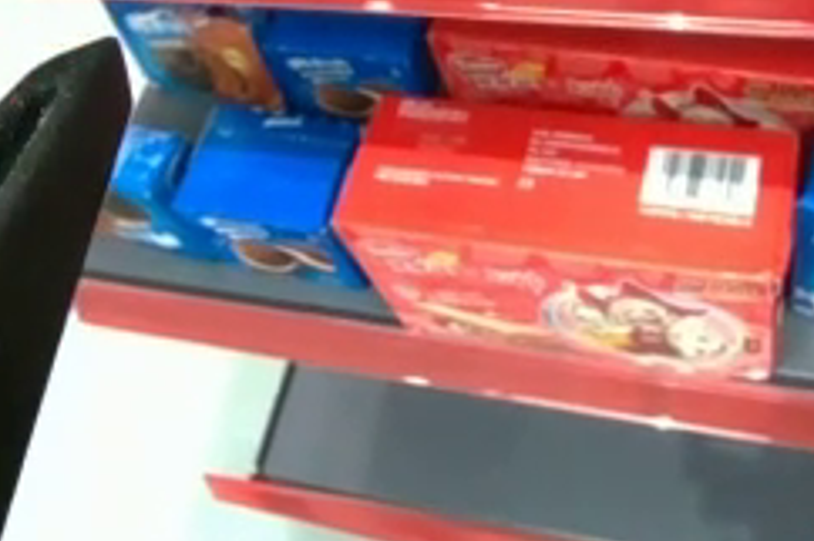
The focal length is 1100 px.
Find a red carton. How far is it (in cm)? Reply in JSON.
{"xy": [560, 233], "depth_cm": 56.8}
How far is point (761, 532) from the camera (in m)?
1.014
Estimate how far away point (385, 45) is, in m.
0.721
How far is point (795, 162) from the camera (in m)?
0.559
